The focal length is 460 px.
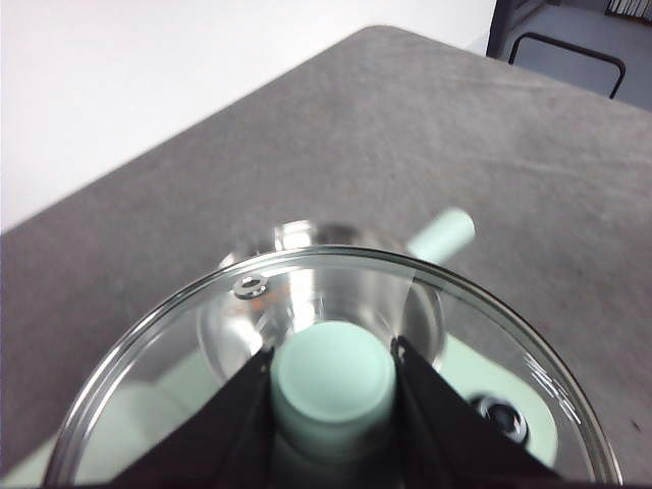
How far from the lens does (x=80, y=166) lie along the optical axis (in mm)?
564

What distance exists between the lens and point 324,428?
98 millimetres

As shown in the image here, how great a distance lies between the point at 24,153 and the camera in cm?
50.3

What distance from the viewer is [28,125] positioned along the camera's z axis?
49.2cm

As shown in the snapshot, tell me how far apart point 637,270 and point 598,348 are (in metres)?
0.121

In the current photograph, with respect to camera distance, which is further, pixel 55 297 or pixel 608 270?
pixel 608 270

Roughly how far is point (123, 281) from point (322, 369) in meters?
0.430

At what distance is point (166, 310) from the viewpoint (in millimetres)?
170

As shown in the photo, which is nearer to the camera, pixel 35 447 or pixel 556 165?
pixel 35 447

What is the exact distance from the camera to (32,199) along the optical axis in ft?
1.763

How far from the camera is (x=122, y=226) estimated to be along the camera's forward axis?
0.530 meters

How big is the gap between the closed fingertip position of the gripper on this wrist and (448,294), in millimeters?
71

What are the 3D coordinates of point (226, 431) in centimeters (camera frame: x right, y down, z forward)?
(-1.8, 3.2, 8.0)

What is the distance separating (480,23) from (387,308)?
4.405ft

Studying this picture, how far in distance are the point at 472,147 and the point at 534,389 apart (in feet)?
1.735

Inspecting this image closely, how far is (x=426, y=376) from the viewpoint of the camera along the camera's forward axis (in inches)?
3.84

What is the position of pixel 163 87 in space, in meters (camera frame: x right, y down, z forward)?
(-0.219, -0.204, 0.600)

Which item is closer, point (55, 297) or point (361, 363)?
point (361, 363)

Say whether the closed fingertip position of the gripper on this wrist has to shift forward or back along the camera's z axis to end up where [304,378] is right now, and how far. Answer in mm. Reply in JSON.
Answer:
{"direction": "back", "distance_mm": 19}

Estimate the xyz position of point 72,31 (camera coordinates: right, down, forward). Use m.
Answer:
(-0.269, -0.222, 0.480)

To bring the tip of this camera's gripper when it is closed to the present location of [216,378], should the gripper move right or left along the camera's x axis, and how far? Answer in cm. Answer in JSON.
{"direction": "left", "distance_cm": 4.3}

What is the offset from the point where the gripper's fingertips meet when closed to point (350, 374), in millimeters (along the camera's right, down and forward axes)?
(3, 0, -18)

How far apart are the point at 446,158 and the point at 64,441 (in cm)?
56.4

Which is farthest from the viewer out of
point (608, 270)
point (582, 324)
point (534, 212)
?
point (534, 212)

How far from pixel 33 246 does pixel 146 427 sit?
1.486 ft

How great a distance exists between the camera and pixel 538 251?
0.515 metres

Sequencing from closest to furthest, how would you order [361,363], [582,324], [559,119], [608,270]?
[361,363] < [582,324] < [608,270] < [559,119]
